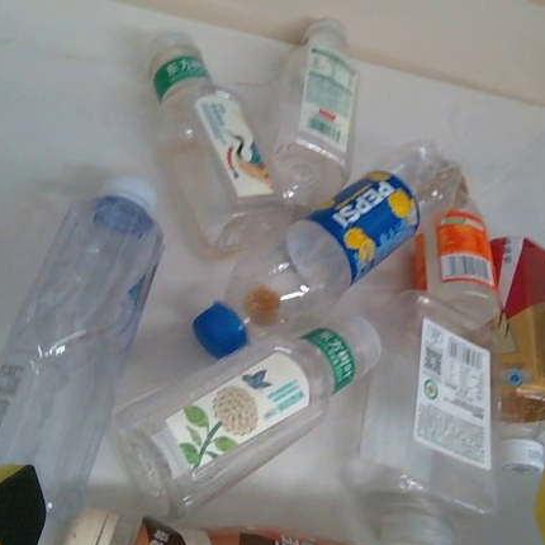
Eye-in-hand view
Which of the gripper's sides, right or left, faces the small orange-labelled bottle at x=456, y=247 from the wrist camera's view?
right
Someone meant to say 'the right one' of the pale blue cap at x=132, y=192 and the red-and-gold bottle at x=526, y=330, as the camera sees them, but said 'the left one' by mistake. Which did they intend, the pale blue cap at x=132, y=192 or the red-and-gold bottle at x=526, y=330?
the red-and-gold bottle
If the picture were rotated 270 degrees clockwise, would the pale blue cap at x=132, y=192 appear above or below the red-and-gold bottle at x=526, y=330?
below
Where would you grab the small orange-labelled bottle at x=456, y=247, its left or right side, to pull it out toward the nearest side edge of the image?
right
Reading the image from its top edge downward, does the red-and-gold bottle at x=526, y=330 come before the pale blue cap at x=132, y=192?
no
